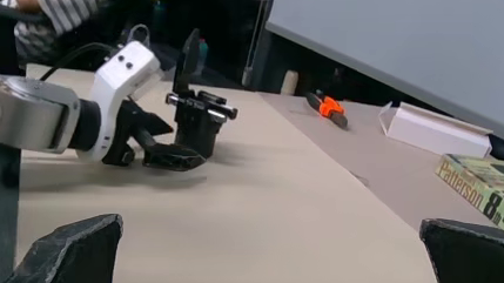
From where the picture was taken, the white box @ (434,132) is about 77.9 centimetres away.
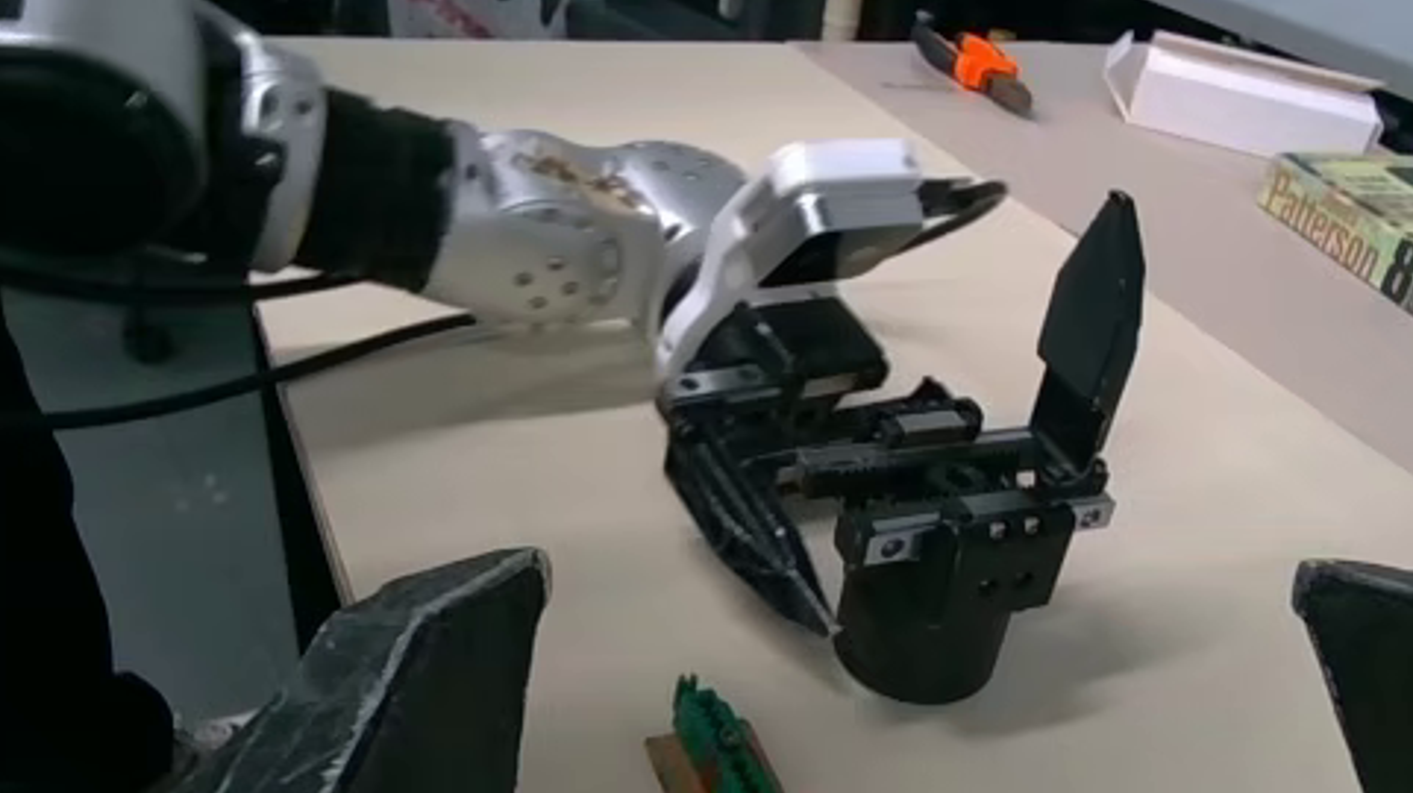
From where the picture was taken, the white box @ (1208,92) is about 78.8 centimetres away.
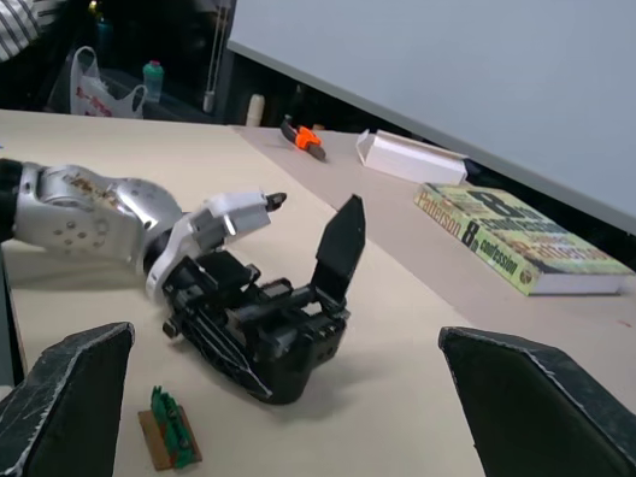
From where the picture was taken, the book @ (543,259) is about 55.3 centimetres away.
